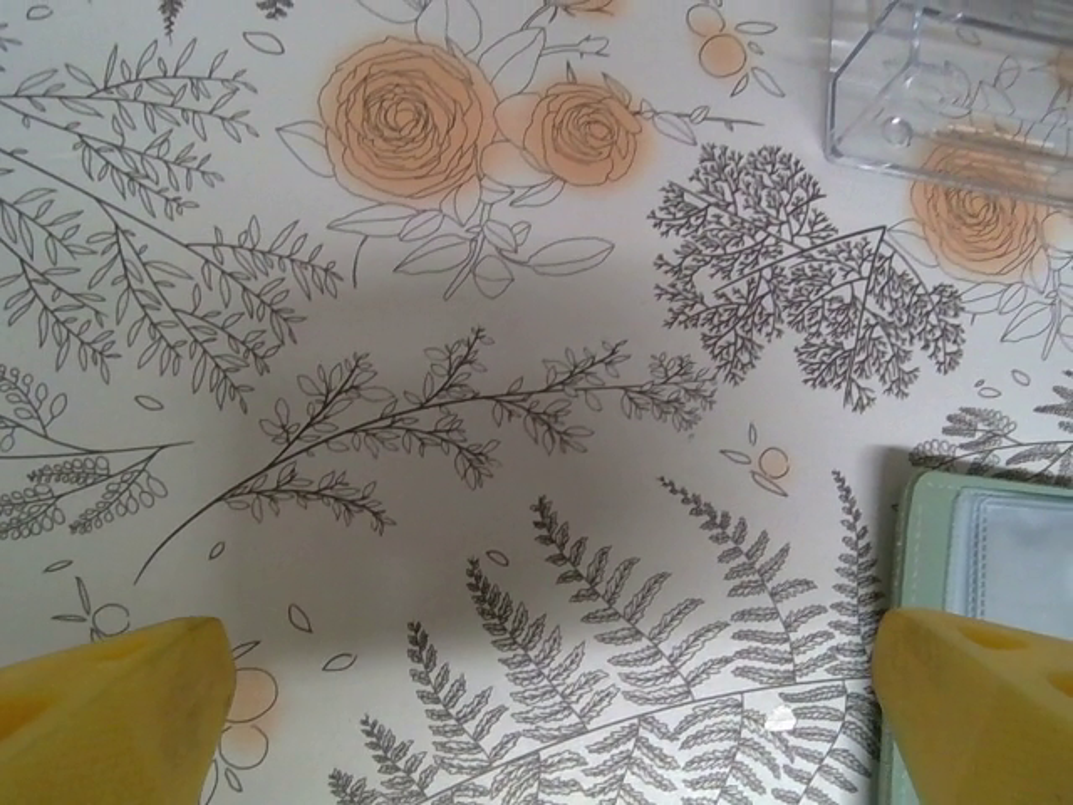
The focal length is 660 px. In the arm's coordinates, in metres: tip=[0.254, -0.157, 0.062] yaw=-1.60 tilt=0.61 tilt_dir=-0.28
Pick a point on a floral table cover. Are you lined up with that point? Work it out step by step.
Floral table cover: pixel (466, 347)
Going straight down, the gripper lands at: (513, 592)
Offset right in the image ~ -0.011 m
Offset up in the image ~ 0.054 m
Image right, in the arm's axes = (cos(yaw), sin(yaw)) = (cos(-1.60), sin(-1.60)) = (-0.029, -1.000)
Image up, in the arm's axes = (-sin(yaw), cos(yaw)) = (1.000, -0.029)
Move = offset right * image right + offset up * image up = -0.011 * (-0.029, -1.000) + 0.054 * (1.000, -0.029) = (0.054, 0.009) m
Goal = tip + move = (0.254, -0.157) + (0.054, 0.009) = (0.308, -0.148) m
Distance to move = sqrt(0.054**2 + 0.009**2) = 0.055 m
Lined up (within 0.02 m)? 0.055 >= 0.02, so no
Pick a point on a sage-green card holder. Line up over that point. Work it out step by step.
Sage-green card holder: pixel (984, 544)
Going straight down, the gripper lands at: (513, 592)
Offset right in the image ~ 0.107 m
Offset up in the image ~ 0.009 m
Image right, in the arm's axes = (cos(yaw), sin(yaw)) = (cos(-1.60), sin(-1.60)) = (-0.029, -1.000)
Image up, in the arm's axes = (-sin(yaw), cos(yaw)) = (1.000, -0.029)
Move = offset right * image right + offset up * image up = 0.107 * (-0.029, -1.000) + 0.009 * (1.000, -0.029) = (0.006, -0.107) m
Goal = tip + move = (0.254, -0.157) + (0.006, -0.107) = (0.260, -0.264) m
Distance to move = sqrt(0.006**2 + (-0.107)**2) = 0.107 m
Lined up already (within 0.02 m)? 0.107 >= 0.02, so no
